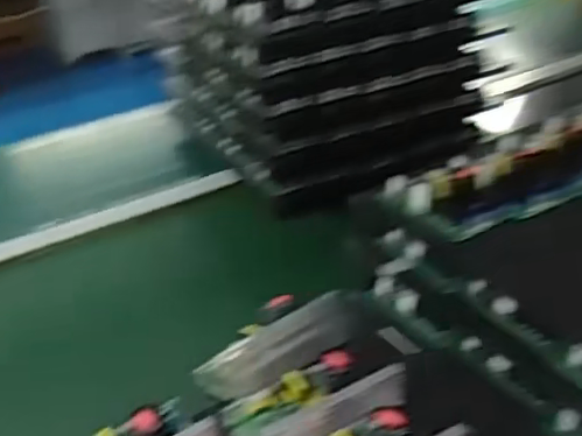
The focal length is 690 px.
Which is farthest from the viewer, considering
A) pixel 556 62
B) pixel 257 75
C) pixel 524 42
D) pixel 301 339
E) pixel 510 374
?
pixel 524 42

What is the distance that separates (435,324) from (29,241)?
0.584 metres

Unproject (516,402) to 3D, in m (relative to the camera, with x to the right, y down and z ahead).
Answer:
(0.188, 0.155, 0.593)

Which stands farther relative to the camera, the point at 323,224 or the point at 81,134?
the point at 81,134

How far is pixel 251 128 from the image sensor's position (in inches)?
37.58

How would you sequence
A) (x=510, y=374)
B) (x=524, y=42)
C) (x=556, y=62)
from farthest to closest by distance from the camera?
(x=524, y=42)
(x=556, y=62)
(x=510, y=374)

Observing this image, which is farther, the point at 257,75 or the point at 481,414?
the point at 257,75

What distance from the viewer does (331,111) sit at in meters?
0.940

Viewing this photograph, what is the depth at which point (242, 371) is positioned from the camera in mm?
632

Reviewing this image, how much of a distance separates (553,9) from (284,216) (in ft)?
2.792

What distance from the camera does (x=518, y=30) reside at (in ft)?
4.696

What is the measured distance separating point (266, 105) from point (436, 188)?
34.2 centimetres

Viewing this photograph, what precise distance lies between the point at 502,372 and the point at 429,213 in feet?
0.485

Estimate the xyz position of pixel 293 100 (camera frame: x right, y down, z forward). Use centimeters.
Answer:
(0.2, -15.4, 90.9)

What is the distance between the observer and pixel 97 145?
51.11 inches

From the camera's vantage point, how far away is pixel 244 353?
636 mm

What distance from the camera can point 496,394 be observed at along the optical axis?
61.0 cm

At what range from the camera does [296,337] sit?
0.649 m

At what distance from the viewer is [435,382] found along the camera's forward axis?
2.135ft

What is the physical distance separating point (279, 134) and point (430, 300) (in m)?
0.359

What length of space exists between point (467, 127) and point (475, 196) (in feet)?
1.419

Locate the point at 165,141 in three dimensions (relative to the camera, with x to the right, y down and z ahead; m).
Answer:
(-0.239, -0.144, 1.301)

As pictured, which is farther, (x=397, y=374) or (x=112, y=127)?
(x=112, y=127)
